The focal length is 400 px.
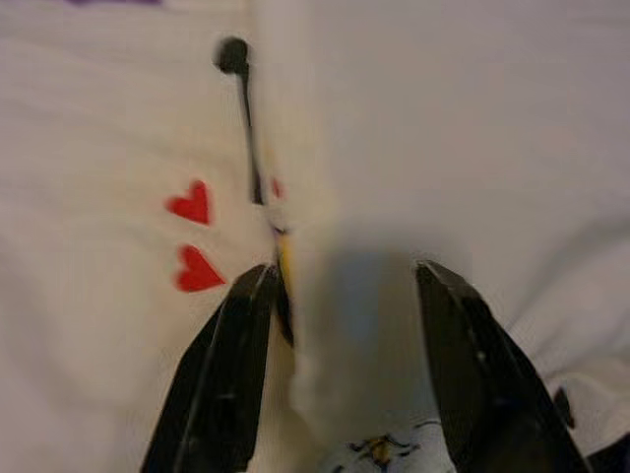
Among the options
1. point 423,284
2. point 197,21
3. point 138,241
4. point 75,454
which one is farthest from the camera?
point 197,21

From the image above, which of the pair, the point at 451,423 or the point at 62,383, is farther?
the point at 62,383

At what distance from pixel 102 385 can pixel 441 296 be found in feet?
0.47

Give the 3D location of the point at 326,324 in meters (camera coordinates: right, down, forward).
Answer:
(0.002, 0.024, 0.111)

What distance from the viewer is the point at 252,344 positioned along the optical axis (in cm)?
8.3

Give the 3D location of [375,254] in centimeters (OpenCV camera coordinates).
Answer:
(1.6, 0.5, 11.4)

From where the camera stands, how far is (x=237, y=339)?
78 mm

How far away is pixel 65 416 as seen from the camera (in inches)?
6.19

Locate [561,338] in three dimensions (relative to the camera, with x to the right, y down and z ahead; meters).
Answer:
(0.079, 0.033, 0.133)

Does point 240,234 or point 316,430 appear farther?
point 240,234

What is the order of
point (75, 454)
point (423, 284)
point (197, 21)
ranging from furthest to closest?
point (197, 21), point (75, 454), point (423, 284)

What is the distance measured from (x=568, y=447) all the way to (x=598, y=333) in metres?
0.09

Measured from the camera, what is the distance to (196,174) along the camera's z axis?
19.4 cm

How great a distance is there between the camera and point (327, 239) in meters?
0.11

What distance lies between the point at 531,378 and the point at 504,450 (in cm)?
1.3

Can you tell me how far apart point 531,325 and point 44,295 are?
0.19m

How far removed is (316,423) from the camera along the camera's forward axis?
11.6 centimetres

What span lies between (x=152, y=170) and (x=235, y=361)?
5.90 inches

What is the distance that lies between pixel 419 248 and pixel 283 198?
41 mm

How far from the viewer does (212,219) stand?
0.19 metres

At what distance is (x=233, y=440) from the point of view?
76 millimetres

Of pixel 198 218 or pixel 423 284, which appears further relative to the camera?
pixel 198 218

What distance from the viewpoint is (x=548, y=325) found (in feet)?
0.43
